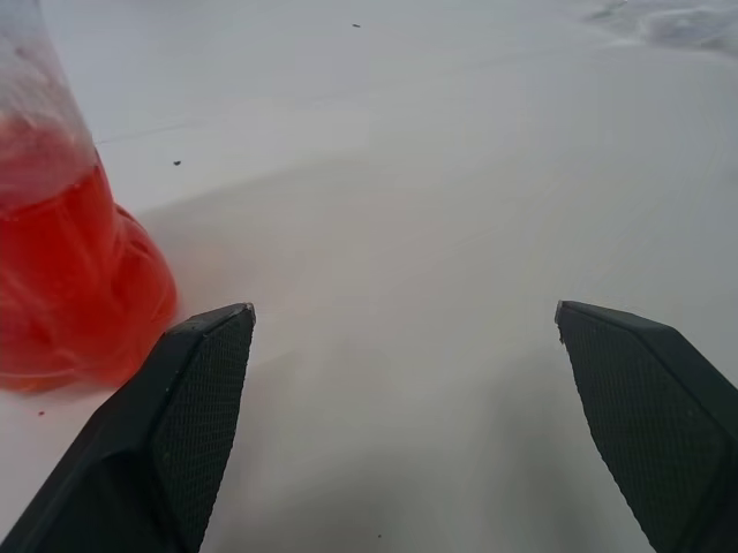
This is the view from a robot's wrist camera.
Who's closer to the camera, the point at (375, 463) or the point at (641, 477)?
I'd say the point at (641, 477).

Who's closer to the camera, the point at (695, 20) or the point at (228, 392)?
I'd say the point at (228, 392).

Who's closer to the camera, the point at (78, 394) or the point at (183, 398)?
I'd say the point at (183, 398).

